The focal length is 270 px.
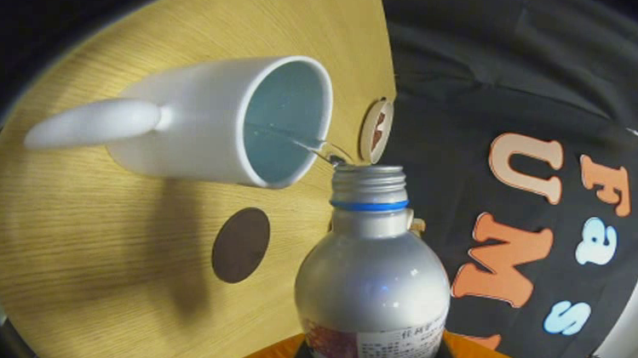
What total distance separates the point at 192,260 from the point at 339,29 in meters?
0.454

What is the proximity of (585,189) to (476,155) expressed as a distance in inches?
19.05

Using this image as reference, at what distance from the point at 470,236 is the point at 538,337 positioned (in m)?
0.524

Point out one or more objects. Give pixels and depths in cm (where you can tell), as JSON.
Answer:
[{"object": "small round wooden disc", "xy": [376, 129], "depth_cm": 69.8}, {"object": "white cup", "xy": [223, 123]}, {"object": "wooden table", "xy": [95, 302]}, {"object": "silver bottle", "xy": [373, 285], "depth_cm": 8.6}, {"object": "black booth cloth", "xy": [496, 72], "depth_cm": 84.3}, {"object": "dark brown round coaster", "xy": [240, 245], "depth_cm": 31.3}]

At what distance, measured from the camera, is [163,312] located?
19.2cm

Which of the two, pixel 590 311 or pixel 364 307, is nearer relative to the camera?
pixel 364 307

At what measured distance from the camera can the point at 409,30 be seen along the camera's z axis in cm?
87.7

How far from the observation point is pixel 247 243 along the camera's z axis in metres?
0.325

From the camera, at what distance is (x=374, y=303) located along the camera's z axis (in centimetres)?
8.4

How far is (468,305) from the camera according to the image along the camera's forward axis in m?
0.707

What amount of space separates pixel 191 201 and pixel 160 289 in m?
0.094

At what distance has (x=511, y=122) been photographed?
2.778ft

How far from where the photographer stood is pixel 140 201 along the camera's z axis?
0.172m

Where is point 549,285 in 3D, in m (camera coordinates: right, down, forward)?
(0.788, 0.384, 0.619)

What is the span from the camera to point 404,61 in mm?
986

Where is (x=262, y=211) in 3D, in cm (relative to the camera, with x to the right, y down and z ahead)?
(-7.4, 4.6, 34.9)

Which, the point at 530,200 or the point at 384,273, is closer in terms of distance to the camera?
the point at 384,273

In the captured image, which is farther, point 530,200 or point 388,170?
point 530,200
